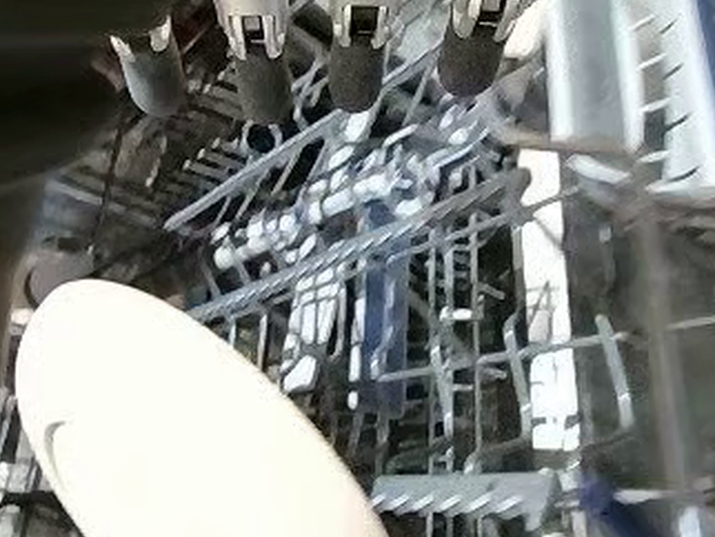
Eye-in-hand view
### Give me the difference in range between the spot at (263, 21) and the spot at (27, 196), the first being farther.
8.4 centimeters

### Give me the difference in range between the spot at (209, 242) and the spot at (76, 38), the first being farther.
44.9 centimeters

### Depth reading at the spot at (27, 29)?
5.1 centimeters

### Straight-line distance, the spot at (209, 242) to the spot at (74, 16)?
45.8 centimeters

